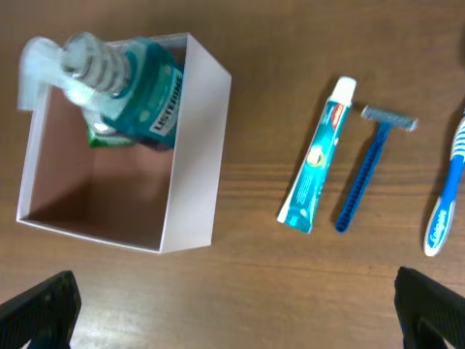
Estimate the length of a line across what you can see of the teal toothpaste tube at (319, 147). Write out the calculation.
Actual size ≈ 14.8 cm
Edge pixels: (293, 226), (343, 77)
Size in pixels = √((343 − 293)² + (226 − 77)²) = 157 px
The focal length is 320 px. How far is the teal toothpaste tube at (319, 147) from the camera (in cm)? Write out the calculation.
Distance from the camera = focal length × actual size / size in pixels = 320 × 14.8 / 157 = 30.2 cm
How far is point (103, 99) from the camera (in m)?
0.25
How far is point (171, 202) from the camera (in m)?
0.27
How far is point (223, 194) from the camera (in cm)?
34.7
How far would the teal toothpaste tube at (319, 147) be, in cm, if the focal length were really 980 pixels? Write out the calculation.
Distance from the camera = focal length × actual size / size in pixels = 980 × 14.8 / 157 = 92.4 cm
